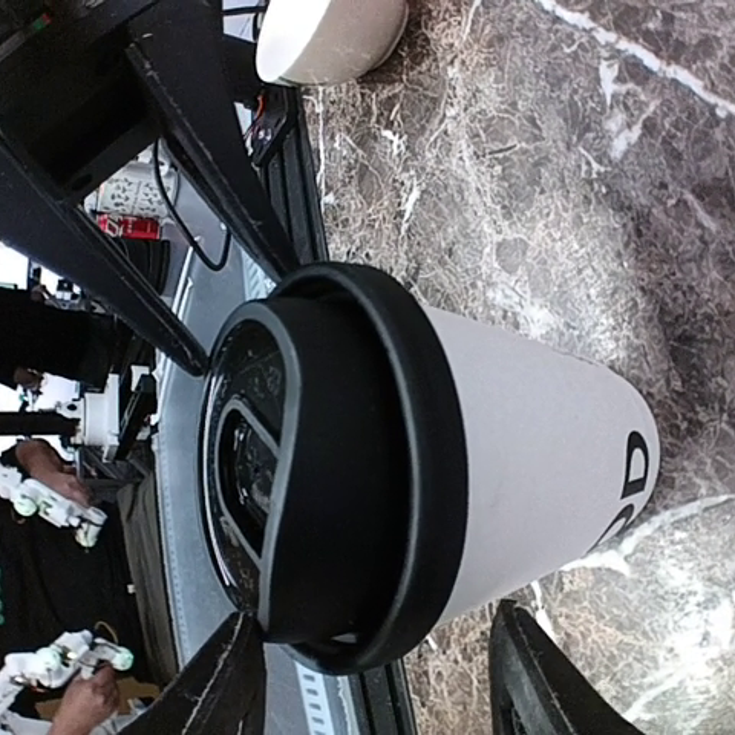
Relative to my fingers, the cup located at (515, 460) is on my right.
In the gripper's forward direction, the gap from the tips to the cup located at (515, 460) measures 15 millimetres.
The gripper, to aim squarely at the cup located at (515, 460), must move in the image up.
